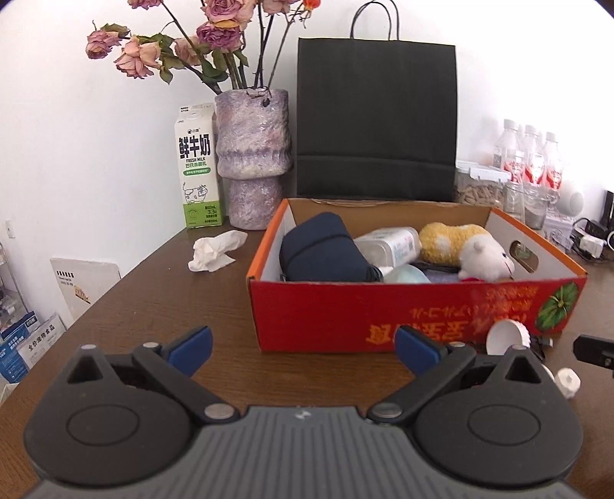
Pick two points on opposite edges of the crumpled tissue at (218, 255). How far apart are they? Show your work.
Actual size: about 4.6 cm
Edge pixels: (214, 236), (222, 268)
Size in pixels = sqrt((222 - 214)^2 + (268 - 236)^2) = 33 px
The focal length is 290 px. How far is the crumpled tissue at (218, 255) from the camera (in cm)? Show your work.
Distance = focal length * actual size / size in pixels = 290 * 4.6 / 33 = 40.4 cm
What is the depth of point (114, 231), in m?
0.684
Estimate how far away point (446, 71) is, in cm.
32.8
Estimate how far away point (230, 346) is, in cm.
23.9
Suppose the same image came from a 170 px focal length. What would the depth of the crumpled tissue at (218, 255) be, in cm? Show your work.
Distance = focal length * actual size / size in pixels = 170 * 4.6 / 33 = 23.7 cm
